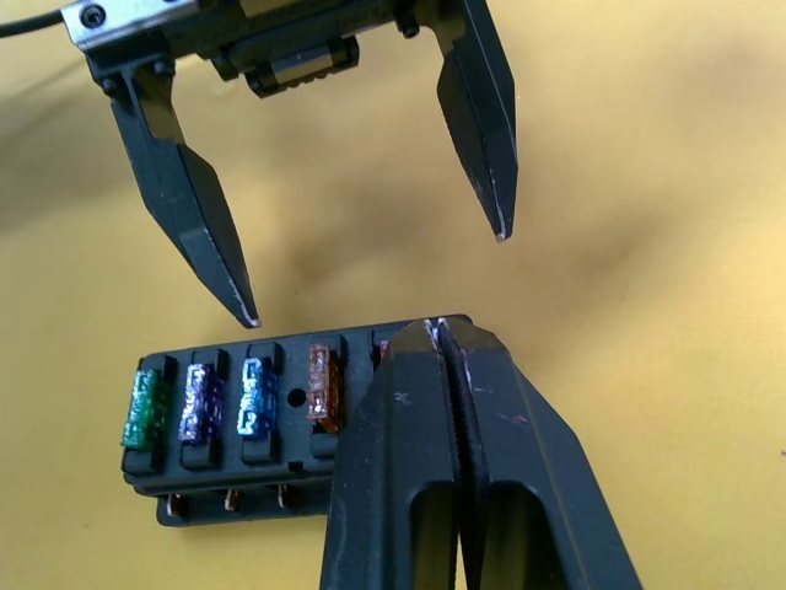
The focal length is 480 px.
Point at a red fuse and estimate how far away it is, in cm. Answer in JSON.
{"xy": [323, 371], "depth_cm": 11.7}
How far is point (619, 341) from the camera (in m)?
0.140
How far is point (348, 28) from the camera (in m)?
0.133
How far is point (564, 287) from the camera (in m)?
0.149
